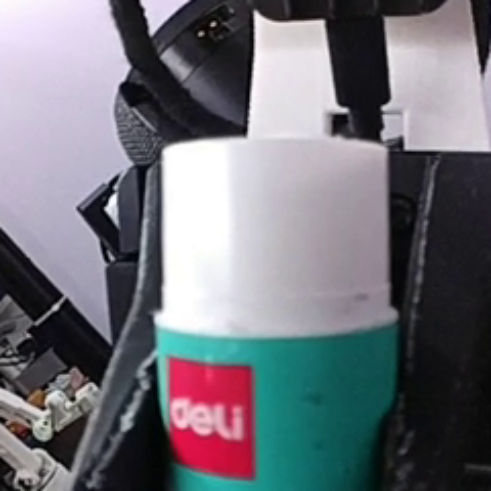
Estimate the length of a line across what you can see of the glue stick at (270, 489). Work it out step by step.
True size ≈ 1.9 cm
Edges: (172, 489), (379, 489)
Size in pixels = 379 − 172 = 207 px
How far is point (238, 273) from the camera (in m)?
0.06
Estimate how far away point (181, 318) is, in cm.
6.1
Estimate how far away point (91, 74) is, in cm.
56.3
